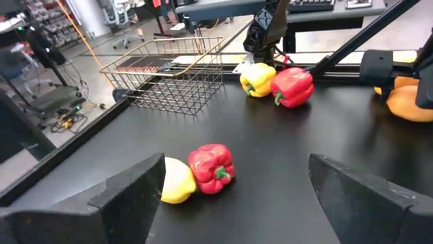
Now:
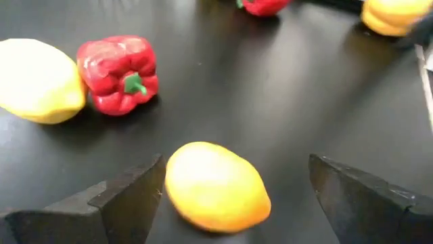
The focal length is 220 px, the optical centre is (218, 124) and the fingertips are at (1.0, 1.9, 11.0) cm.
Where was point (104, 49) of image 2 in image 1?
[204, 156]
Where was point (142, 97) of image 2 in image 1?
[226, 180]
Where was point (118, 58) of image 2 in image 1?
[212, 160]
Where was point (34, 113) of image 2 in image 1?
[171, 198]
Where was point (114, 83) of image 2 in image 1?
[211, 174]
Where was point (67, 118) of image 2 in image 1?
[186, 198]
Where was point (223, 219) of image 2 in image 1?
out of view
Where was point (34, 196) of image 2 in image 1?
out of view
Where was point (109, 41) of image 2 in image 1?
[205, 150]
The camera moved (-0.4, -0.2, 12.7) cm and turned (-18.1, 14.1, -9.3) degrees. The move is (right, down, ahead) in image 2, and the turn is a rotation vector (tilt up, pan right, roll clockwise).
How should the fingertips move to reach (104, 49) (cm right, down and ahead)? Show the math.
In image 1: (204, 156)
Lens distortion: small
With the camera's turn undone = (204, 156) rotated by (18.1, -14.1, 9.3) degrees = (148, 78)
Disparity in x = 148 - 104 = 44 px
Pixels from centre = 148 - 218 = -70 px
Depth = (focal length × move right - pixels from centre × move ahead) / disparity = (220 × (-0.4) - (-70) × 12.7) / 44 = (-88 - (-889)) / 44 = 801 / 44 = 18.2 cm
Right of the camera = (x - centre x) × depth / focal length = (104 - 218) × 18.2 / 220 = -9.4 cm
Down from the camera = (y - centre y) × depth / focal length = (49 - 124) × 18.2 / 220 = -6.2 cm
Offset = (right, down, depth) - fingertips = (-9.4, -6.2, 18.2) - (1.0, 1.9, 11.0) = (-10.4, -8.1, 7.2) cm
Is that point where the fingertips would close? no
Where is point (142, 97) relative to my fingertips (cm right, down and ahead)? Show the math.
In image 1: (226, 180)
Lens distortion: small
With the camera's turn undone = (226, 180) rotated by (18.1, -14.1, 9.3) degrees = (168, 106)
Disparity in x = 168 - 142 = 26 px
Pixels from centre = 168 - 218 = -50 px
Depth = (focal length × move right - pixels from centre × move ahead) / disparity = (220 × (-0.4) - (-50) × 12.7) / 26 = (-88 - (-635)) / 26 = 547 / 26 = 21.0 cm
Right of the camera = (x - centre x) × depth / focal length = (142 - 218) × 21.0 / 220 = -7.3 cm
Down from the camera = (y - centre y) × depth / focal length = (97 - 124) × 21.0 / 220 = -2.6 cm
Offset = (right, down, depth) - fingertips = (-7.3, -2.6, 21.0) - (1.0, 1.9, 11.0) = (-8.3, -4.5, 10.0) cm
Is that point where the fingertips would close? no
